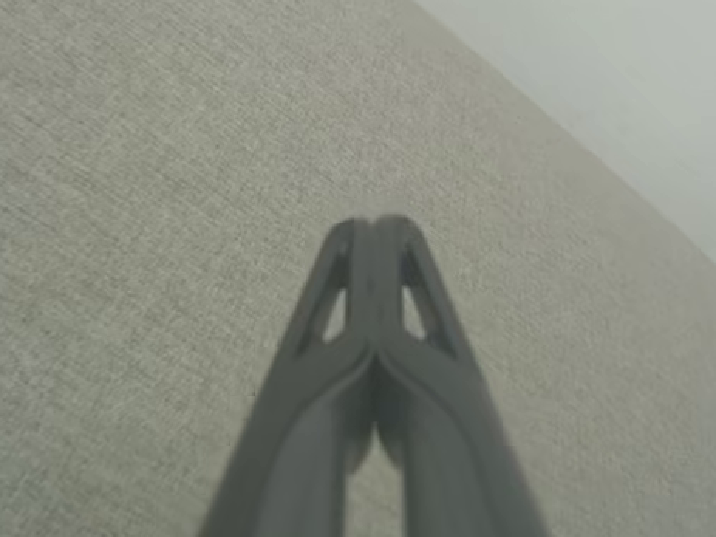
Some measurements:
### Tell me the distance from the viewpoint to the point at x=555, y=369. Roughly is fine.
Looks like 31cm.

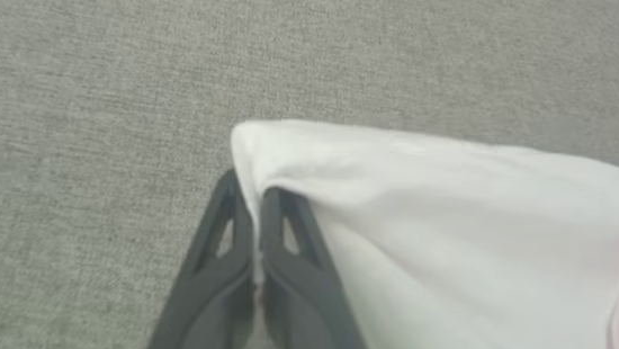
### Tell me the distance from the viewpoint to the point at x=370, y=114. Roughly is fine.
Looks like 19cm.

